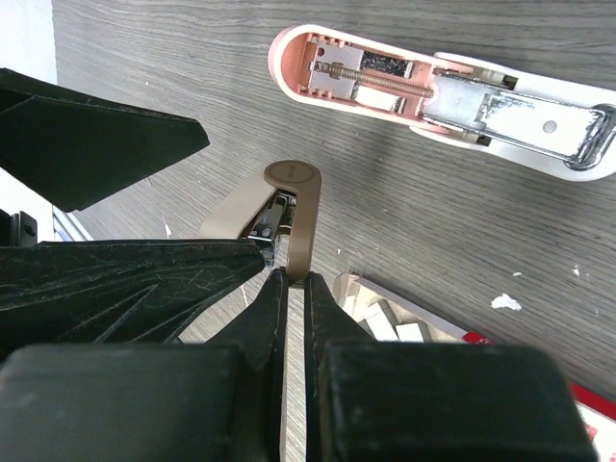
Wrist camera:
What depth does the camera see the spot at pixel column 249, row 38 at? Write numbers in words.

Twenty-two centimetres

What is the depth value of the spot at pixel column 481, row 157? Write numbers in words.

Fourteen centimetres

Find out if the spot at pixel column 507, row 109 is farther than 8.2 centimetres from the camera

Yes

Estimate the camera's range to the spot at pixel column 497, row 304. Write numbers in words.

Fifteen centimetres

